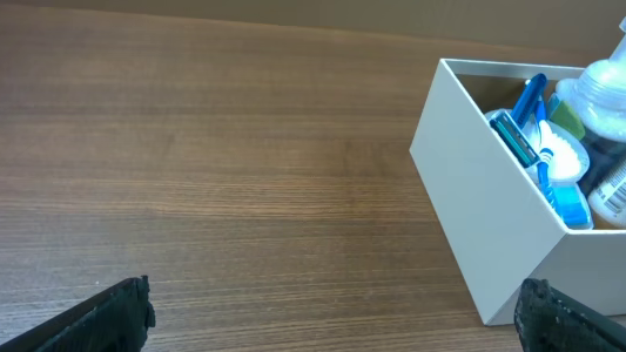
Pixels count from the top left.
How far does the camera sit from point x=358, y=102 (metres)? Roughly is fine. 0.44 m
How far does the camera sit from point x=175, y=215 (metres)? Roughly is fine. 0.30 m
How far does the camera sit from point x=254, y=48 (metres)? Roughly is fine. 0.51 m
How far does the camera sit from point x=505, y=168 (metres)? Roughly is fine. 0.23 m
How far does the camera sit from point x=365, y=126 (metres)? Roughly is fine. 0.40 m
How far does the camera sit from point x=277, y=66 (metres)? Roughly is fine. 0.48 m
